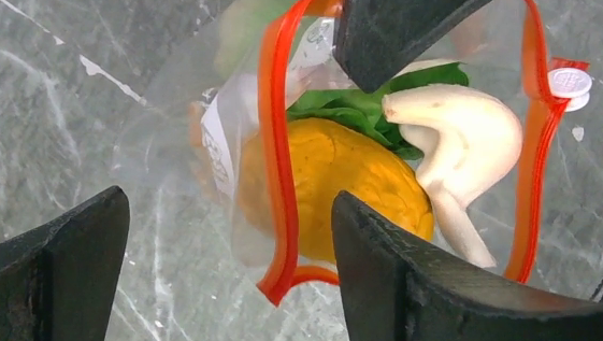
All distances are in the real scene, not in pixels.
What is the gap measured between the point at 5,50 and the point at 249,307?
0.295 m

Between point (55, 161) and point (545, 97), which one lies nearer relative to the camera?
point (545, 97)

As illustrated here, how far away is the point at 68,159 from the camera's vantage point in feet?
1.184

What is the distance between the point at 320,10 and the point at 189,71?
270mm

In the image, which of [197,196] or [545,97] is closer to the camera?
[545,97]

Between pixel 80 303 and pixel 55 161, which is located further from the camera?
pixel 55 161

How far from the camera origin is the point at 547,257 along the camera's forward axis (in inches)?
14.62

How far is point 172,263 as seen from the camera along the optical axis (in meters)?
0.362

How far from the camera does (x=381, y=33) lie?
0.108 metres

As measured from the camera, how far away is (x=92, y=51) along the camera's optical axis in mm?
363

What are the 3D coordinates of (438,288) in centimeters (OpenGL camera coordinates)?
(2.1, -1.8, -7.7)

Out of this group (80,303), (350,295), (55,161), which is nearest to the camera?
(80,303)

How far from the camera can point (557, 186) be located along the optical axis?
1.222 feet

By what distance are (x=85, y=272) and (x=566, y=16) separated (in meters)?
0.397

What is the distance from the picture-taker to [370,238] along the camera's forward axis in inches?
4.18

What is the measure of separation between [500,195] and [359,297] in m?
0.289

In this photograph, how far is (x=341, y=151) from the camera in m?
0.190

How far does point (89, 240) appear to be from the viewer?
0.108m

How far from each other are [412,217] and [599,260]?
25.2cm

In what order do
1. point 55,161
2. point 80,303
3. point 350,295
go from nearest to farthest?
point 80,303 < point 350,295 < point 55,161

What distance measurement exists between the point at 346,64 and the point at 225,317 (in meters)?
0.295

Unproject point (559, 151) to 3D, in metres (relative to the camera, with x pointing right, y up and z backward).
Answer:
(0.193, 0.015, -0.373)

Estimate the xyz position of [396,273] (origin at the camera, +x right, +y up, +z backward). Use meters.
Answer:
(0.017, -0.019, -0.088)
